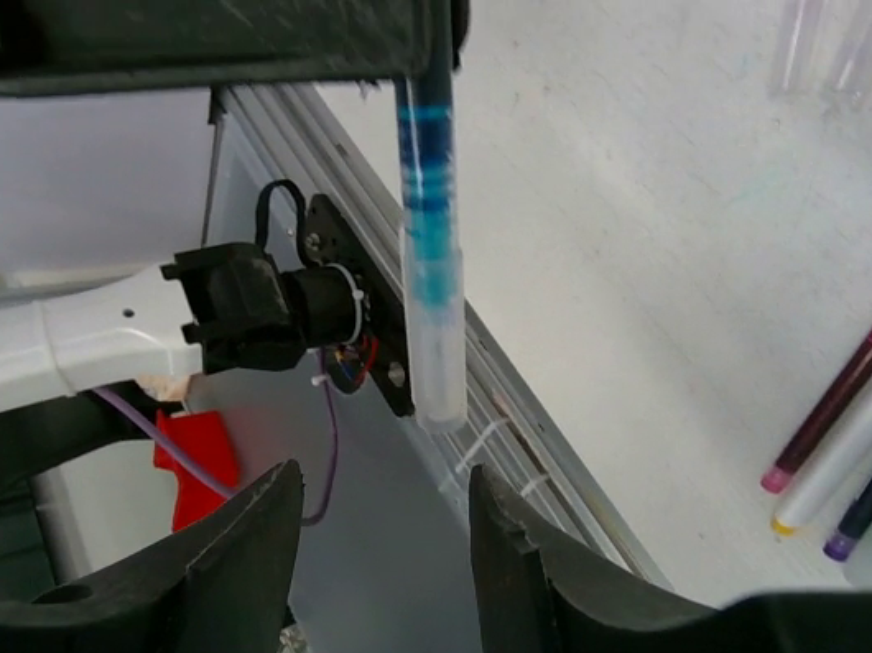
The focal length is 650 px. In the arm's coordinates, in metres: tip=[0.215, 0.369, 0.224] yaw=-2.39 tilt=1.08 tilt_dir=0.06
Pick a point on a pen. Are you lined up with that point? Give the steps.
Pen: pixel (826, 410)
Spot straight below the gripper: (804, 366)
Error right in the picture ≈ 0.014 m
Error up in the picture ≈ -0.014 m
Picture right, in the arm's axes = (cos(yaw), sin(yaw)) = (cos(-2.39), sin(-2.39)) = (-0.731, -0.683)
Picture up, in the arm's axes = (-sin(yaw), cos(yaw)) = (0.683, -0.731)
Move = error right * picture right + error up * picture up = 0.014 * (-0.731, -0.683) + (-0.014) * (0.683, -0.731) = (-0.020, 0.001) m
Goal = tip + move = (0.215, 0.369) + (-0.020, 0.001) = (0.195, 0.370) m
Distance to move = sqrt((-0.020)^2 + 0.001^2) = 0.02002 m
Lined up (within 0.02 m)? 0.02002 >= 0.02, so no
